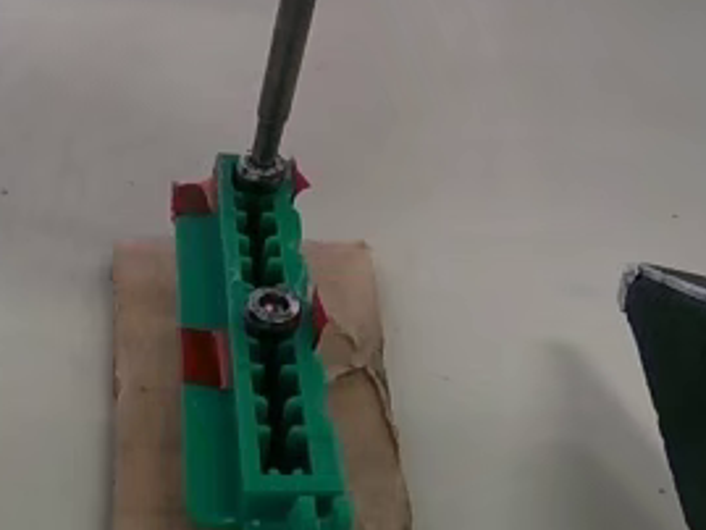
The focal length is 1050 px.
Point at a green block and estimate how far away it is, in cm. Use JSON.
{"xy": [263, 460], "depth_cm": 8.9}
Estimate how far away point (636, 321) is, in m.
0.100
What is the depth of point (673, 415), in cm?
9.5
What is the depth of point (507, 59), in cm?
16.0
